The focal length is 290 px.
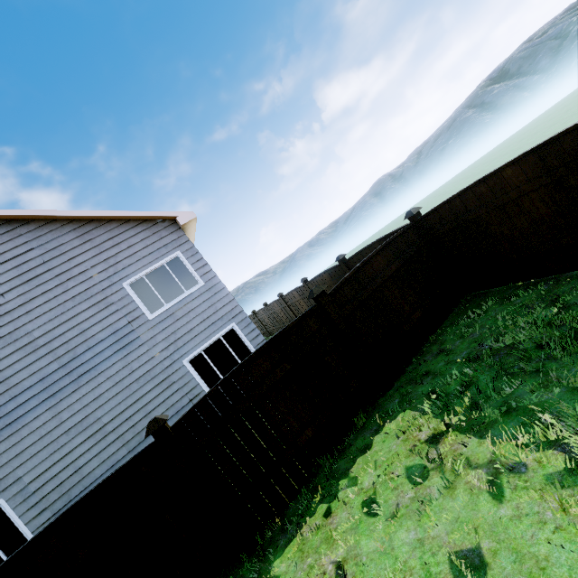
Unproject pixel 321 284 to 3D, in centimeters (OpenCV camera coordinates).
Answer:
(125, -19, 1095)

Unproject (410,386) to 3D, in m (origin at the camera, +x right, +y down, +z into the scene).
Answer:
(2.04, 1.63, 4.85)

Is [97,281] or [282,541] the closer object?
[282,541]

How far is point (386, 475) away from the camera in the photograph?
11.7 feet

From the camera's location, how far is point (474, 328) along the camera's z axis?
16.6ft

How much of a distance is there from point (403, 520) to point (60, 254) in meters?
10.2

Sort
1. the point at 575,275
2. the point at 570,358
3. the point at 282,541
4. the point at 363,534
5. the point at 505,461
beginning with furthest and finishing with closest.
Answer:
the point at 575,275, the point at 282,541, the point at 570,358, the point at 363,534, the point at 505,461

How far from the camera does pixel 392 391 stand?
16.6ft

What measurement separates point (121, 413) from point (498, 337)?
9223 millimetres

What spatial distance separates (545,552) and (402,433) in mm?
1950

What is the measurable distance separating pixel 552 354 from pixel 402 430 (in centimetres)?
208

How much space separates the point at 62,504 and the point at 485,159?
4442 centimetres

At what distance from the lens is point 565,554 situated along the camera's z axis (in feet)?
6.59

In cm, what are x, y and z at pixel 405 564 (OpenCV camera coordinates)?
(104, 248, 260)

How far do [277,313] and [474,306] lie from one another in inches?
470

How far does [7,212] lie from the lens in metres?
8.02

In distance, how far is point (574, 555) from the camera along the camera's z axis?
198 cm

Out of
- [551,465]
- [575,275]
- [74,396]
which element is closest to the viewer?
[551,465]

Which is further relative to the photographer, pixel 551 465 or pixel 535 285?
pixel 535 285

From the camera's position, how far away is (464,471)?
9.78 feet

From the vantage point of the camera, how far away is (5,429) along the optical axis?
7.29m

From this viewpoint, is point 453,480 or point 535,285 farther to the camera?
point 535,285

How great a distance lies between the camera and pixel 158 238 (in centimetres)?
949
